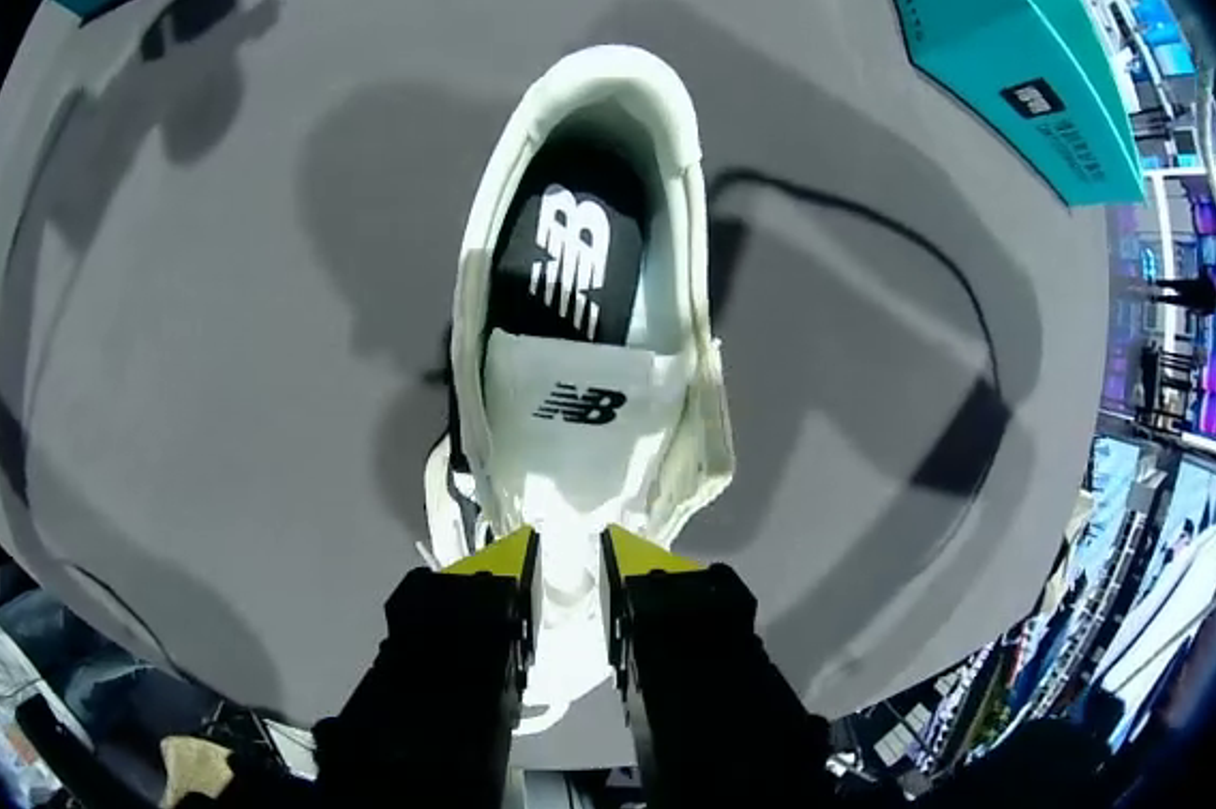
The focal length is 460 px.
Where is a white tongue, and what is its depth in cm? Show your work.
Position in the image: (583, 416)
Edges: (567, 522), (591, 344)
Apparent size = √((591 - 567)² + (522 - 344)²) = 180 px
Actual size ≈ 5.3 cm
Depth = focal length × actual size / apparent size = 460 × 5.3 / 180 = 13.5 cm
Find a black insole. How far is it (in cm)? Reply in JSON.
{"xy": [572, 236], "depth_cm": 17.4}
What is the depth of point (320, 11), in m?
0.182
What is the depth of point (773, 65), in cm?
21.7
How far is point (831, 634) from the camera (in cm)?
27.4
